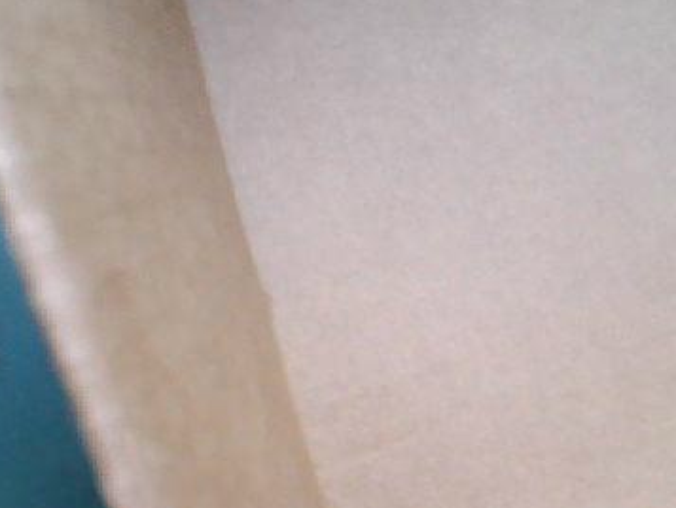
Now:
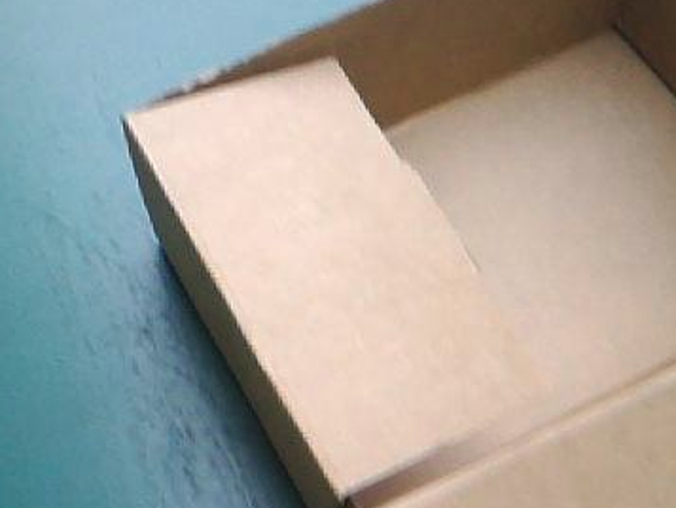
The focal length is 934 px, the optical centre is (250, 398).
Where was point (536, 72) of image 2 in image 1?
out of view
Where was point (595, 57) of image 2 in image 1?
out of view
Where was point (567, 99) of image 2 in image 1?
out of view
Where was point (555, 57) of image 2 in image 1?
out of view
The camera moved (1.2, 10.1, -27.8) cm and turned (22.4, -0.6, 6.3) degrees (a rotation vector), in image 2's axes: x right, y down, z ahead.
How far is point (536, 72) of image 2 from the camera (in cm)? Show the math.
Same point in image 1: out of view, so can't triangulate
Depth by eye ≈ 50.6 cm
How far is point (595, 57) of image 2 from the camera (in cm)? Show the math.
Same point in image 1: out of view, so can't triangulate
Depth by eye ≈ 50.8 cm
